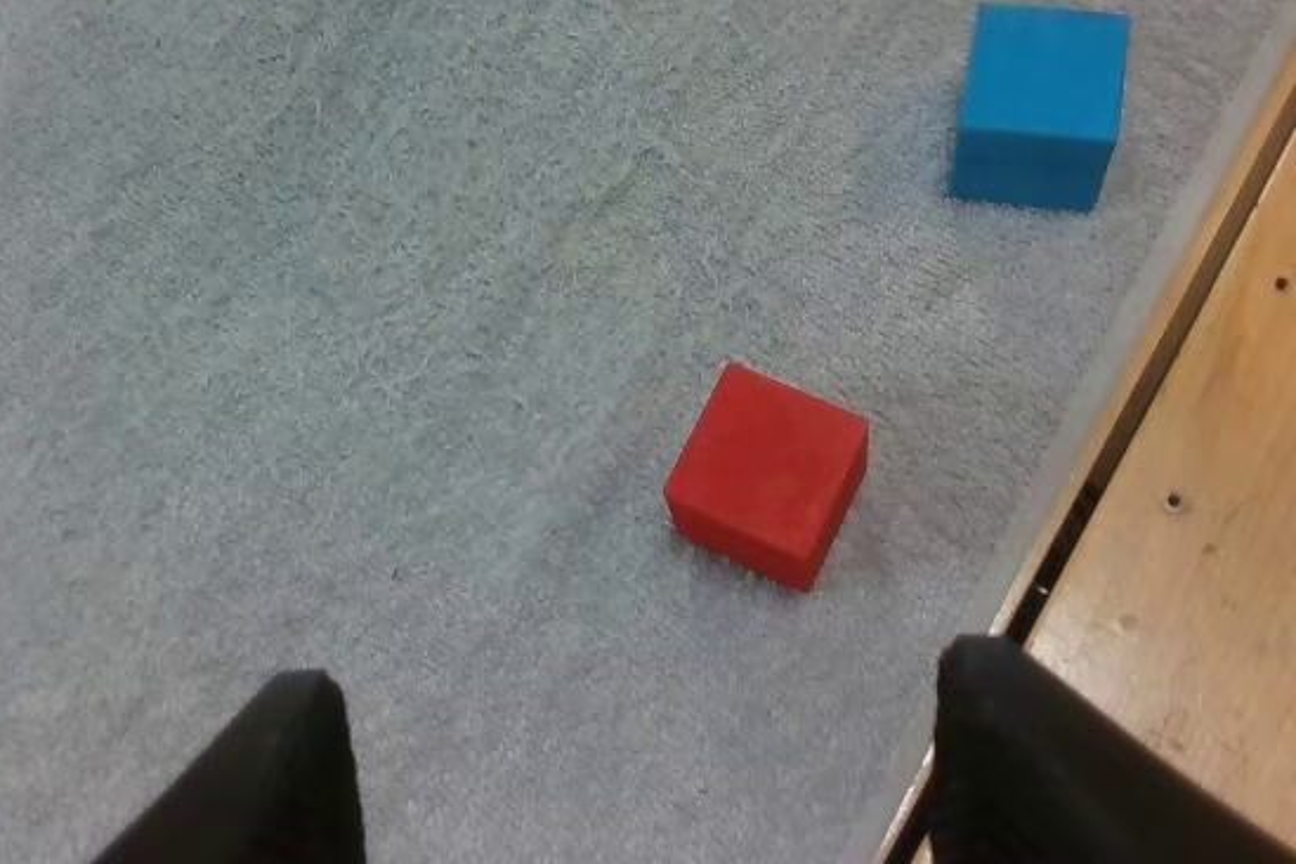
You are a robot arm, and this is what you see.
The real-world width of the small red cube at (768, 468) is close to 42 mm.
Side to side, the width of the small blue cube at (1042, 109) is about 39 mm.
The z-distance from the camera to the small red cube at (768, 468) is 353 mm.
The camera's distance to the small blue cube at (1042, 109) comes out to 379 mm.
